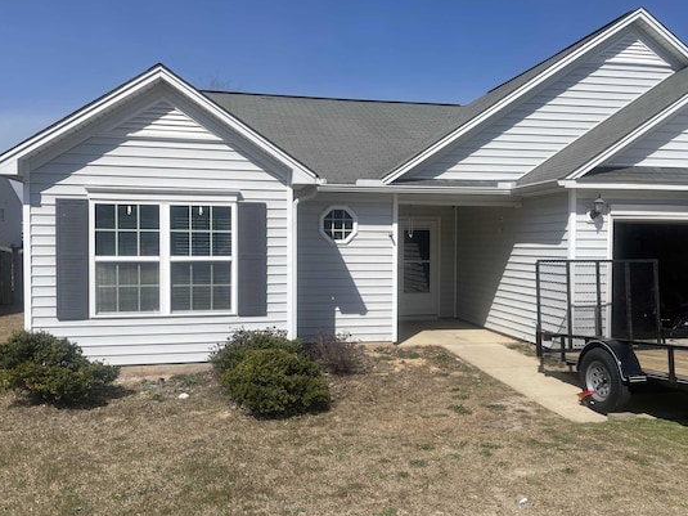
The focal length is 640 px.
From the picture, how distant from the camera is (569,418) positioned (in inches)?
287

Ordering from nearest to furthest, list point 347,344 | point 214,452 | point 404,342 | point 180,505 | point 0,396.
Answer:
point 180,505
point 214,452
point 0,396
point 347,344
point 404,342

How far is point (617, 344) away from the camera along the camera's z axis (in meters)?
7.41

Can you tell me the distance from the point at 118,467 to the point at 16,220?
142ft

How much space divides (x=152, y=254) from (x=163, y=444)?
370 centimetres

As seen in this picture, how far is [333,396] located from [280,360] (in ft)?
3.38

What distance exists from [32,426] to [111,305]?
263 centimetres

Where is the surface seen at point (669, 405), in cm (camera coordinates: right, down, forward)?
(404, 183, 782)

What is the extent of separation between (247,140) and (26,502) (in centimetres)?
603

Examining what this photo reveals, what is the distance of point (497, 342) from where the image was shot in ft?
39.4

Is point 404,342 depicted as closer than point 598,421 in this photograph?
No

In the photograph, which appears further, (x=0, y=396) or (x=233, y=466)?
(x=0, y=396)

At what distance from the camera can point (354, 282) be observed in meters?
11.7

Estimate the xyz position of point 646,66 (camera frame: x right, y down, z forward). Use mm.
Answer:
(6098, -3865, 12771)

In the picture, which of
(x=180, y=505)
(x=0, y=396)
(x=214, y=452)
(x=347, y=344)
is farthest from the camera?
(x=347, y=344)

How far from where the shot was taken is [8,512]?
490 cm

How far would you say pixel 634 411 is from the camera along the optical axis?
7614mm

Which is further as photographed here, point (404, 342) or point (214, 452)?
point (404, 342)

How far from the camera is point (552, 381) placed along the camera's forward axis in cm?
904

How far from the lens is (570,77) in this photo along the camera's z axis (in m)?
12.5

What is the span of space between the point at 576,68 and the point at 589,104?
0.75 m

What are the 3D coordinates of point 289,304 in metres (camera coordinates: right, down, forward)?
(-0.84, 0.73, 10.04)

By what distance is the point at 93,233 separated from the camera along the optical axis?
9.31 meters
